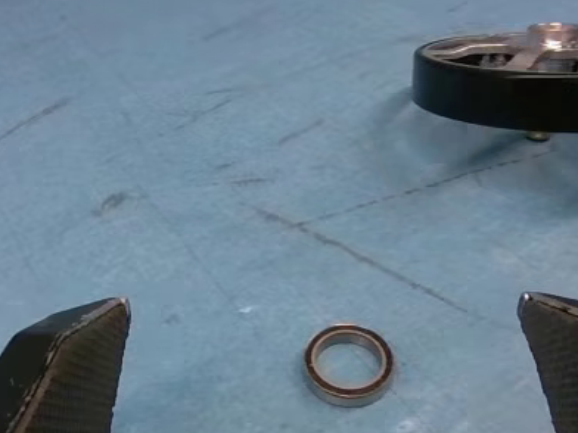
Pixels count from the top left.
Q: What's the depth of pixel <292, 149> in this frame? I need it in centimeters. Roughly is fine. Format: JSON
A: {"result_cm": 21}
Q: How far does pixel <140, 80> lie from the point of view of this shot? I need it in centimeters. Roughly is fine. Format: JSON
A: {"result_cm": 25}
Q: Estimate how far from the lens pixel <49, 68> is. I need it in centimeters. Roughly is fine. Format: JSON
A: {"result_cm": 26}
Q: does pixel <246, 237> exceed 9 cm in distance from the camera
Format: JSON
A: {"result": true}
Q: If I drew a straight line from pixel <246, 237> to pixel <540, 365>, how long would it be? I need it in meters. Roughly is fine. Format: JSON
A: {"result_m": 0.10}
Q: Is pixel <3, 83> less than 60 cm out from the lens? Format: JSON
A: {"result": true}
